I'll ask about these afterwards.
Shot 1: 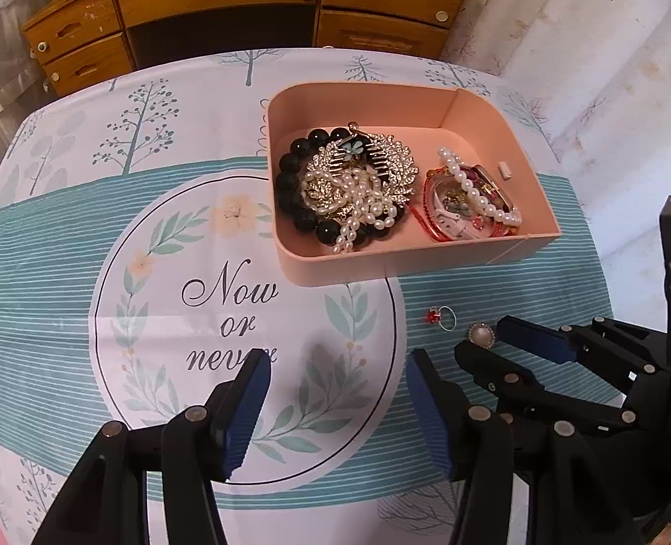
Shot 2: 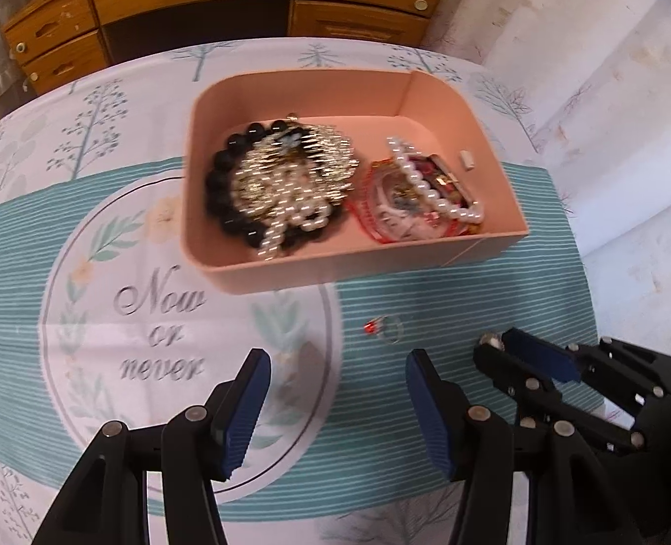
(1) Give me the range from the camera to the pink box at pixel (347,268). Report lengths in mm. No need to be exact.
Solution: 149
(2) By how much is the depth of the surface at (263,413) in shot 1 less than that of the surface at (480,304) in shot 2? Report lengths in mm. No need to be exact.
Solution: 29
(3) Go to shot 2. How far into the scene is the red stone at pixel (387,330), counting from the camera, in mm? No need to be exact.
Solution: 166
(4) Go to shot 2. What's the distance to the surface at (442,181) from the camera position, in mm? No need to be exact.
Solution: 171
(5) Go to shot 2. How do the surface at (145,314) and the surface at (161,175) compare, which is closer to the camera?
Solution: surface at (145,314)
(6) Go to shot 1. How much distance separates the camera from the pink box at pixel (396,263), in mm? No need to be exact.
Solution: 159
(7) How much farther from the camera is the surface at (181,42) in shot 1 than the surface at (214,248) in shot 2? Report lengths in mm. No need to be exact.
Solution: 422
